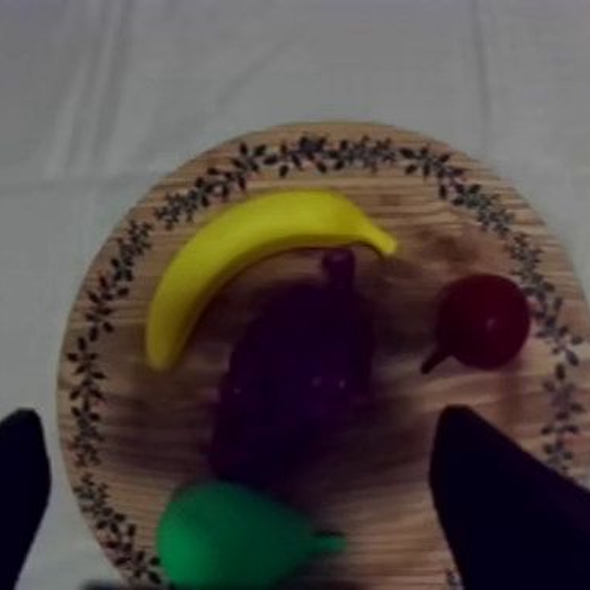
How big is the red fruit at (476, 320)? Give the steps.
True size ≈ 4.5 cm
Edge pixels: (476, 275), (476, 366)
Apparent size = 366 − 275 = 91 px
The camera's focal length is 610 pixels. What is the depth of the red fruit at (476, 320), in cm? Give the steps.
Distance from the camera = focal length × true size ÷ apparent size = 610 × 4.5 ÷ 91 = 30.2 cm
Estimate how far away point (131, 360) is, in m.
0.348
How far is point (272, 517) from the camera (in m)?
0.284
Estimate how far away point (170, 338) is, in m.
0.328
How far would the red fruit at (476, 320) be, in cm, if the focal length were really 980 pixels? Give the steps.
Distance from the camera = focal length × true size ÷ apparent size = 980 × 4.5 ÷ 91 = 48.5 cm
